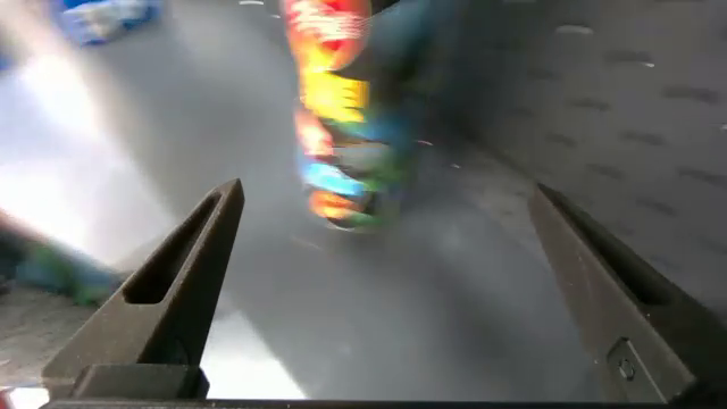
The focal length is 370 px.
Can you tell me whether the surface at [168, 177] or the surface at [327, 361] is closer to the camera? surface at [327, 361]
Work out how far the surface at [581, 241] is from the camera's viewpoint. Measure in centimeters. Just the number. 9.3
Tell me the distance from the viewpoint to the surface at [109, 131]. Measure in centimeters. Just the number. 32.4
Which one is more distant from the lens: the surface at [23, 258] or the surface at [105, 153]? surface at [105, 153]
Depth estimate for the surface at [295, 83], please. Measure in centimeters. Just the number. 35.4
dist the surface at [109, 131] to the surface at [327, 361], in centimeters? Just the number. 27.2
The surface at [295, 83] and the surface at [168, 177]: distance, in centimeters? Just the number. 14.2
